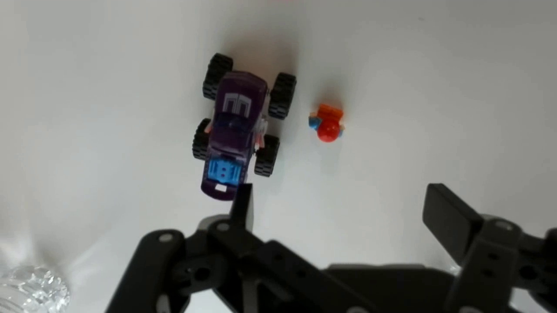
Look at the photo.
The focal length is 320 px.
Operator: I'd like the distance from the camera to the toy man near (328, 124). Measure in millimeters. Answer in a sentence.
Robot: Looking through the camera, the toy man near (328, 124) is about 209 mm away.
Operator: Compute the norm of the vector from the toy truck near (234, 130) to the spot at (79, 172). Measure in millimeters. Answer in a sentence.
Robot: Measured in 3D, the distance from the toy truck near (234, 130) to the spot at (79, 172) is 155 mm.
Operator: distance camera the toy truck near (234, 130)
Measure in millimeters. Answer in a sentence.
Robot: Measured from the camera, the toy truck near (234, 130) is 179 mm away.
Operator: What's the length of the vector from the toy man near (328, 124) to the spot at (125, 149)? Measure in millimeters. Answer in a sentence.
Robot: distance from the toy man near (328, 124) to the spot at (125, 149) is roughly 153 mm
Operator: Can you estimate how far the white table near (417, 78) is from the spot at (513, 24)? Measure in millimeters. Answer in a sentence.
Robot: The straight-line distance between the spot at (513, 24) and the white table near (417, 78) is 58 mm.
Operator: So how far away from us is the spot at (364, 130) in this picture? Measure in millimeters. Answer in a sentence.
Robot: From the viewpoint of this photo, the spot at (364, 130) is 219 mm away.
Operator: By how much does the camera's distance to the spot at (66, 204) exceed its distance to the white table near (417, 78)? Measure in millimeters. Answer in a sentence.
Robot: With the white table near (417, 78) set to zero depth, the spot at (66, 204) sits at 65 mm.
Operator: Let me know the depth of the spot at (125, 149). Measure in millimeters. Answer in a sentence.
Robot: The range from the camera to the spot at (125, 149) is 241 mm.
